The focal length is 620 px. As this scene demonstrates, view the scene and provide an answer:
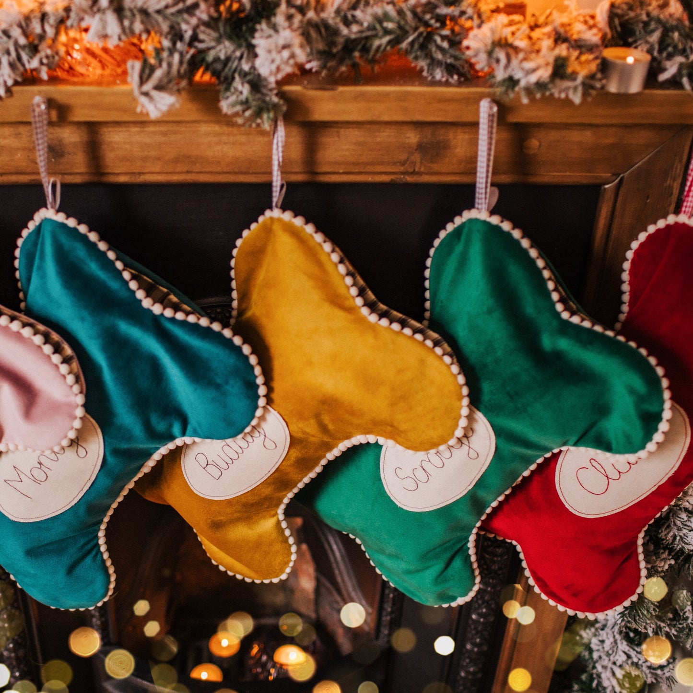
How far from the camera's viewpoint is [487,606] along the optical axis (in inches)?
46.4

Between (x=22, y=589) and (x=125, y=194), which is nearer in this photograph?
(x=125, y=194)

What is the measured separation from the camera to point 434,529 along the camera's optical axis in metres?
0.82

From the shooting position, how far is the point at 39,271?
2.21ft

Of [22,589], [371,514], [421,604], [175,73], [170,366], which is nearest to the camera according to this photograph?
[175,73]

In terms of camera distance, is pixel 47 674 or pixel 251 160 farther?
pixel 47 674

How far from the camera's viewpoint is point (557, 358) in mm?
683

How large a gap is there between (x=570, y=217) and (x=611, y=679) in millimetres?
873

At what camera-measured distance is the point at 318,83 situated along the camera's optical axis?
0.66 m

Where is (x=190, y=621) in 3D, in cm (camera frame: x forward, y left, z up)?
(137, 35, -61)

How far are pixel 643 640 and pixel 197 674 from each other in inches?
34.7

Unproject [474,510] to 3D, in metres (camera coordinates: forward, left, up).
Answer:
(0.82, -0.17, -0.22)

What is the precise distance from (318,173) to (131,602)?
37.9 inches

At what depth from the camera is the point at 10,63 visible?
62 cm

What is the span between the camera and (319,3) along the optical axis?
626 mm

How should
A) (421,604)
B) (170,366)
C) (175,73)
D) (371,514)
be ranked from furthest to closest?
(421,604) → (371,514) → (170,366) → (175,73)

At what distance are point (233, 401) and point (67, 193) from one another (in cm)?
32

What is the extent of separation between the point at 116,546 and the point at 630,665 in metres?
0.93

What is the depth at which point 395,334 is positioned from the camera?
68 centimetres

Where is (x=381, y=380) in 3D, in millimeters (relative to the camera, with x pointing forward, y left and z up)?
(694, -39, -38)

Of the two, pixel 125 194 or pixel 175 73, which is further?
pixel 125 194

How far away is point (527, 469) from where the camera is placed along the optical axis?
2.58 ft

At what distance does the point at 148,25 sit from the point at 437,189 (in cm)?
36
